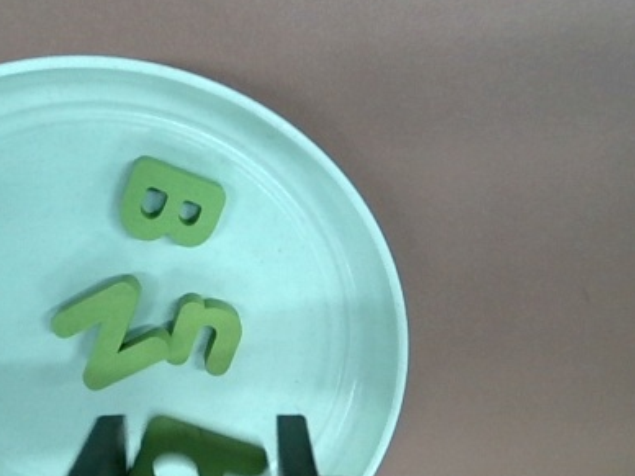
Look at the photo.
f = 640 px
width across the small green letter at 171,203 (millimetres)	31
